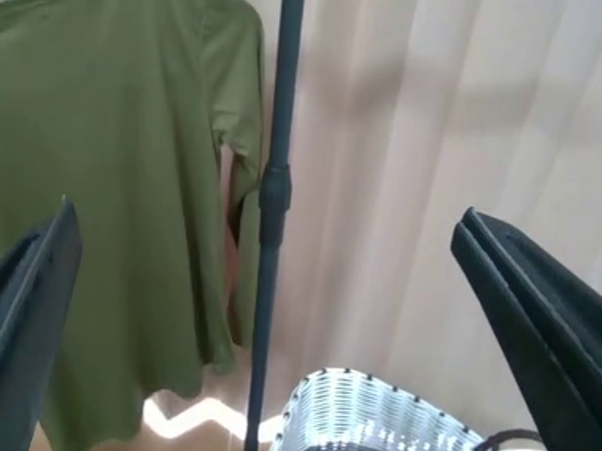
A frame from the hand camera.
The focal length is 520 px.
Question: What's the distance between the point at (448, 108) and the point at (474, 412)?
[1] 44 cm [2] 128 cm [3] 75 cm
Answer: [3]

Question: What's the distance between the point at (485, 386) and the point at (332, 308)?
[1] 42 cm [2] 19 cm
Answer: [1]

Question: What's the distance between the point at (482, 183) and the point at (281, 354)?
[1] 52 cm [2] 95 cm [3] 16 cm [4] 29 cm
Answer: [1]

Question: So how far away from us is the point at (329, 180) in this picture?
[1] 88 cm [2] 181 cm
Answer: [1]

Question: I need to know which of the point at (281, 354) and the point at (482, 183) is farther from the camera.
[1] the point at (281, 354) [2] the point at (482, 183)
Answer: [1]

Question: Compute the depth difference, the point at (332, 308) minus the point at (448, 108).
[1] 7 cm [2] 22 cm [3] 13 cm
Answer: [2]

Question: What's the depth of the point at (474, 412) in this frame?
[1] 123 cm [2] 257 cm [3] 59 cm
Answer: [1]

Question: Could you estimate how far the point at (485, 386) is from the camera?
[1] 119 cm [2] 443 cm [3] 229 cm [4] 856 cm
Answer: [1]

